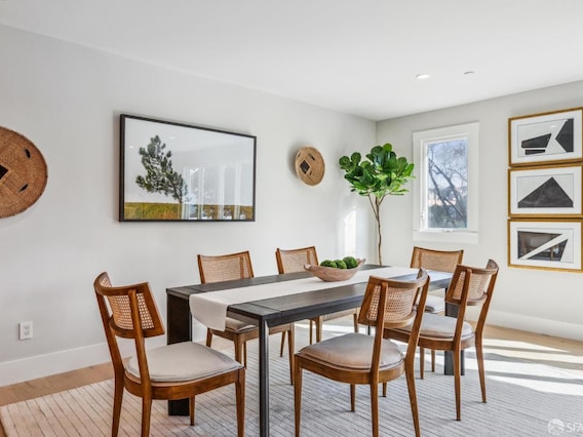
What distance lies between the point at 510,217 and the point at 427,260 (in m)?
1.48

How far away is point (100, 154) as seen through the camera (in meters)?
3.30

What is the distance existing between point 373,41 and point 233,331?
7.39 ft

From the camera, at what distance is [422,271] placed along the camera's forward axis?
216cm

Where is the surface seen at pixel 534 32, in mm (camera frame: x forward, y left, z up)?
(2975, -1674, 1286)

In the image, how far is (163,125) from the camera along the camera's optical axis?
11.9 ft

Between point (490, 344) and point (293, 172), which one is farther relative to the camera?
point (293, 172)

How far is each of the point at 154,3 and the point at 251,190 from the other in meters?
2.03

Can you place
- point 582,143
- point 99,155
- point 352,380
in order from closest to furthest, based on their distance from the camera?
point 352,380
point 99,155
point 582,143

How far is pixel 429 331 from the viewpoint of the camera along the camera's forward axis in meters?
2.50

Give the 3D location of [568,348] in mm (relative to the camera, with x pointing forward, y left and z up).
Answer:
(3770, -2416, -1134)

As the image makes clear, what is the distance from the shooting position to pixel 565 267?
4109 millimetres

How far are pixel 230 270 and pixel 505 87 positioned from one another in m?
3.25

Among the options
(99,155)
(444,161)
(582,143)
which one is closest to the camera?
(99,155)

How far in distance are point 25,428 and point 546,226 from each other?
4.48 meters

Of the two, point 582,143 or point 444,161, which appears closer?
point 582,143

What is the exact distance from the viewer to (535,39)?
309 cm

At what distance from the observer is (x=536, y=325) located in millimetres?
4303

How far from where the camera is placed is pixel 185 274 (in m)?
3.81

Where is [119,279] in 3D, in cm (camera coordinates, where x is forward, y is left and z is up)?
(341, 137, -49)

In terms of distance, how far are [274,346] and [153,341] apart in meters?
1.03

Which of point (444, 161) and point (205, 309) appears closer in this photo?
point (205, 309)

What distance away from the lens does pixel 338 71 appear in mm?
3777
